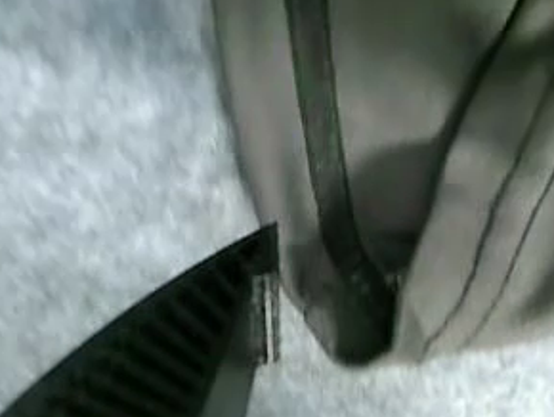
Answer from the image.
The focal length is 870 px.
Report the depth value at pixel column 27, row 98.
13.7 cm
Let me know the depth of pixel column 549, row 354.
15.7 cm
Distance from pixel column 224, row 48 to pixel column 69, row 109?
2.7 cm
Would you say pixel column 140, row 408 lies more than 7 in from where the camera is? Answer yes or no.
no
